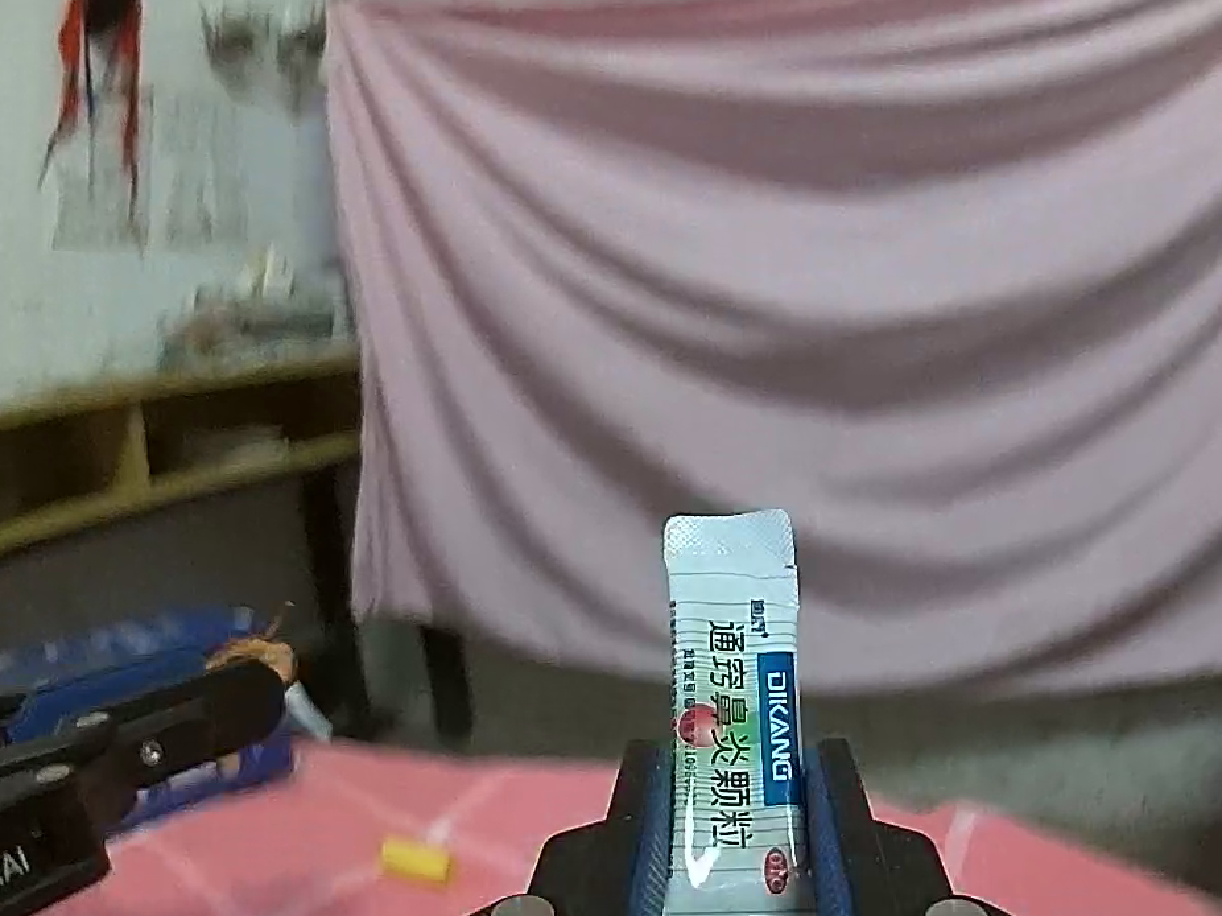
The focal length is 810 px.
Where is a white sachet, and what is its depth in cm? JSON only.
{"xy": [734, 727], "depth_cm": 12.5}
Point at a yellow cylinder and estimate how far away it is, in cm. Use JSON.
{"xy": [416, 859], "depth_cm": 29.1}
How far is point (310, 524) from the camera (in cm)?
142.8
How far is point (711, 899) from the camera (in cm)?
10.6
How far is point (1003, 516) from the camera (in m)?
0.940
